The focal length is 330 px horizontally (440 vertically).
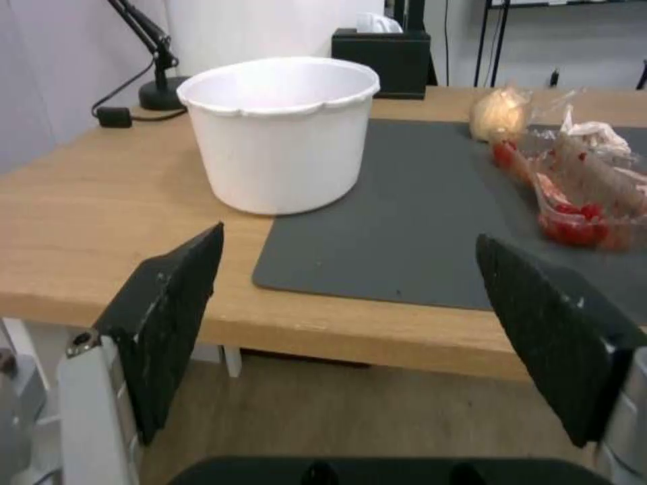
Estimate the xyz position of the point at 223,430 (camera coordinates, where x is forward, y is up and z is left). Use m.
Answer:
(1.090, -0.471, 0.331)

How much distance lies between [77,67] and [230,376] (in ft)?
2.846

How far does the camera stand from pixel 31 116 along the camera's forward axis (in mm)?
861

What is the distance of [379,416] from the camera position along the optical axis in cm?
109.8

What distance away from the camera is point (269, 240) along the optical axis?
0.326 metres

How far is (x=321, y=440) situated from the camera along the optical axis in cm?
105.6

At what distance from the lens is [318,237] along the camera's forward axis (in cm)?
32.8

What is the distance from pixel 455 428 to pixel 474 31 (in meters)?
2.520

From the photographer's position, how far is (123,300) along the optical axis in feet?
0.275

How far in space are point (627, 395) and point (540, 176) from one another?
381mm

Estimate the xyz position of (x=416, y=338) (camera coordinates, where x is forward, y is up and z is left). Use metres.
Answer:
(0.241, -0.053, -0.069)

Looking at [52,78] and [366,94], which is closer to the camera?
[366,94]

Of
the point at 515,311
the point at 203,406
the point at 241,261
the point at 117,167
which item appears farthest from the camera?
the point at 203,406

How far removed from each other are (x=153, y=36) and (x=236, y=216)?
48.9 centimetres

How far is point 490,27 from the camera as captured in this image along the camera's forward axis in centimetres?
261.0

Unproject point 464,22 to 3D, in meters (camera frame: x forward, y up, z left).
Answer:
(2.658, 1.350, -1.159)

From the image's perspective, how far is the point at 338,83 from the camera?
0.449 m

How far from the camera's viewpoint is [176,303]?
0.305 feet

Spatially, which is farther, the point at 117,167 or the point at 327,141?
the point at 117,167

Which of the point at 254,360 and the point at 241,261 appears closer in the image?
the point at 241,261

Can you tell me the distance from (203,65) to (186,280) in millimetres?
880

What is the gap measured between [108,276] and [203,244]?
238mm

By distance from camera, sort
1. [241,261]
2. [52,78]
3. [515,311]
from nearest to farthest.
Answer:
[515,311] < [241,261] < [52,78]
